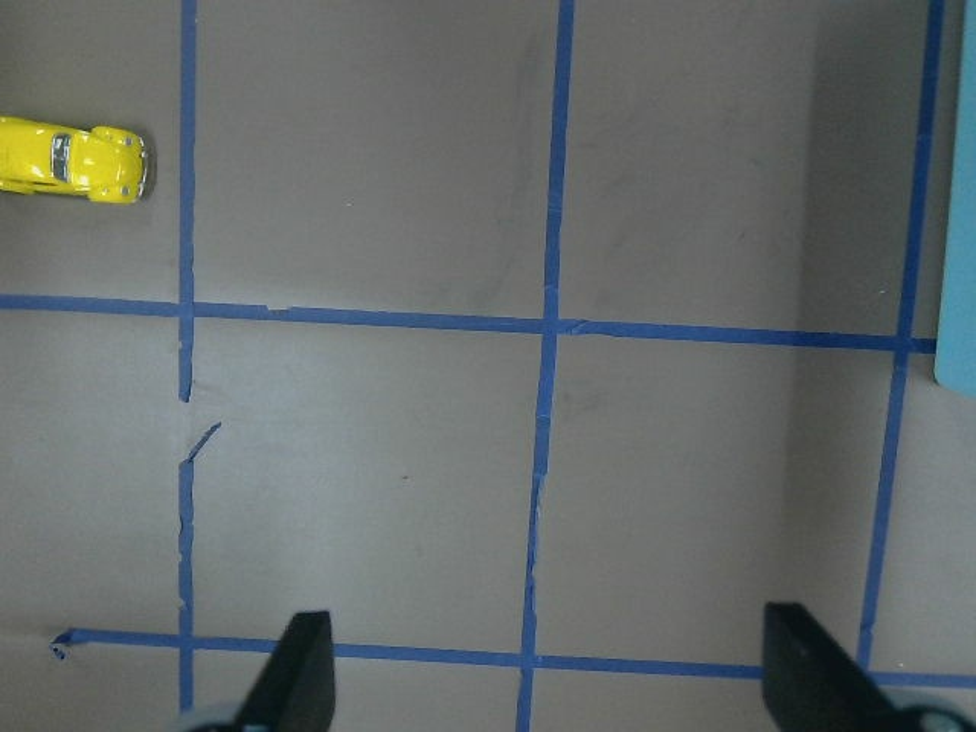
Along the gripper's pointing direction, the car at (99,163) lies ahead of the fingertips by 30.3cm.
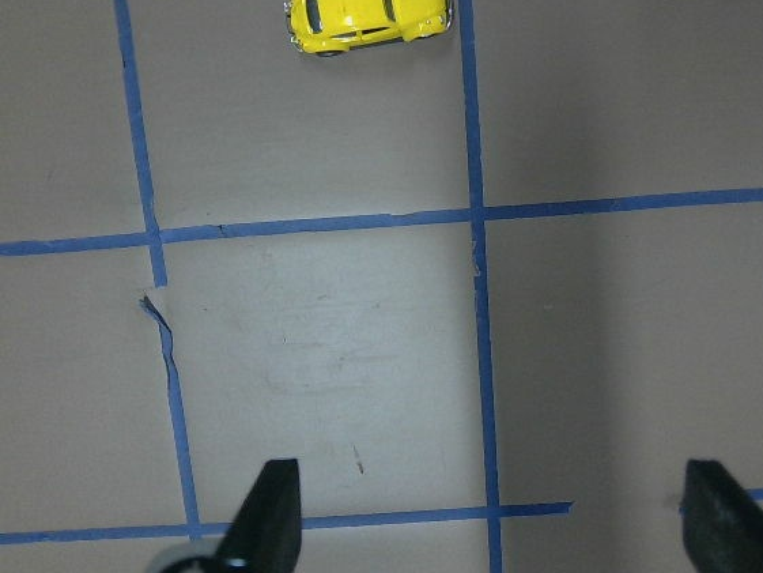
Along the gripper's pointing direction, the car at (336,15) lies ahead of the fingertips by 27.4cm.
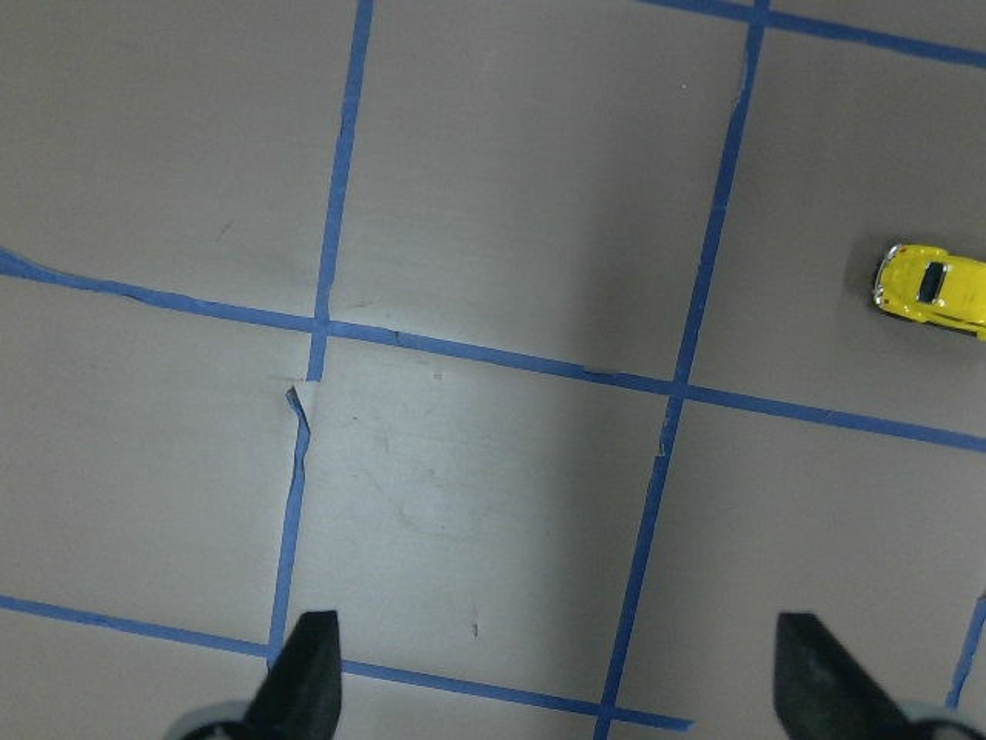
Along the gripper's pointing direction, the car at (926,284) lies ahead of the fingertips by 28.8cm.
